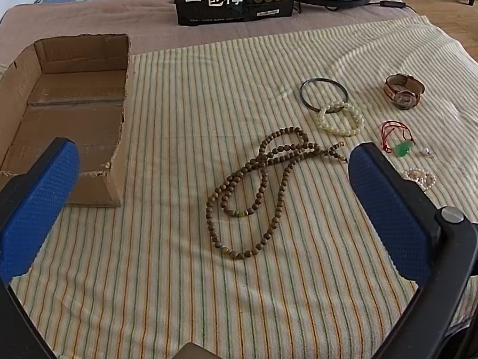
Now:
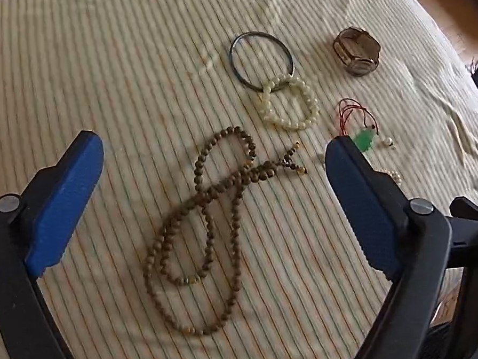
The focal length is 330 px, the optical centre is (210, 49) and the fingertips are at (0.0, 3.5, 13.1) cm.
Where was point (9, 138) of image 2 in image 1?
[140, 121]
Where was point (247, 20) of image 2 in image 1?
[317, 72]
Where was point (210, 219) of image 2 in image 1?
[265, 176]
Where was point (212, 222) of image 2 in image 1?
[266, 178]
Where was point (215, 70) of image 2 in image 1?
[288, 98]
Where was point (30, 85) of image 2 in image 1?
[161, 96]
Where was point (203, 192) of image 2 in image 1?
[264, 158]
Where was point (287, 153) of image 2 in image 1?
[332, 147]
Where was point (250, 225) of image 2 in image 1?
[295, 187]
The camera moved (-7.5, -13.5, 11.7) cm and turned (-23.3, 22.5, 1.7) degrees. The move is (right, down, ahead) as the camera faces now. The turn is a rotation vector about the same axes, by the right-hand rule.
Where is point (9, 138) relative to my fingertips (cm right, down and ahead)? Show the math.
Match in image 1: (140, 121)
Lens distortion: too large to triangulate
Estimated depth ≈ 22.9 cm
Right of the camera ≈ -16.6 cm
Down from the camera ≈ 7.4 cm
From the fingertips = (right, down, depth) - fingertips = (-16.6, 7.4, 22.9) - (0.0, 3.5, 13.1) = (-16.6, 3.9, 9.8) cm
Would closing now pinch that exact spot? no
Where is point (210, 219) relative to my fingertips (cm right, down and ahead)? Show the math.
Match in image 1: (265, 176)
Lens distortion: large, but it has little effect on this depth
With the camera's turn undone = (265, 176) rotated by (23.3, -22.5, -1.7) degrees = (134, 35)
Parallax in y = 35 - 219 = -184 px
Pixels from centre = 35 - 49 = -14 px
Depth = (focal length × move down - pixels from centre × move ahead) / parallax = (330 × (-13.5) - (-14) × 11.7) / (-184) = (-4455 - (-163.8)) / (-184) = -4291.2 / (-184) = 23.3 cm
Right of the camera ≈ 0.0 cm
Down from the camera ≈ 13.2 cm
From the fingertips = (right, down, depth) - fingertips = (0.0, 13.2, 23.3) - (0.0, 3.5, 13.1) = (0.0, 9.7, 10.2) cm
Would closing now pinch that exact spot? no
